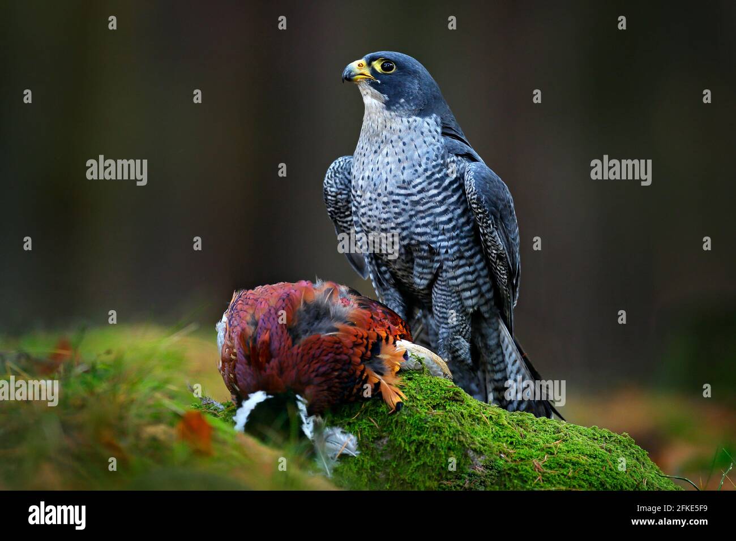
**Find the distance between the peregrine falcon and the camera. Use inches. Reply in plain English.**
Along the camera's viewing axis, the peregrine falcon is 39.6 inches out.

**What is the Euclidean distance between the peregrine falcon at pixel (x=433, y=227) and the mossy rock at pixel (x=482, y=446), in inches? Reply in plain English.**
The distance separating the peregrine falcon at pixel (x=433, y=227) and the mossy rock at pixel (x=482, y=446) is roughly 11.0 inches.

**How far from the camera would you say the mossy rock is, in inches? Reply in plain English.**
The depth at the mossy rock is 31.9 inches.

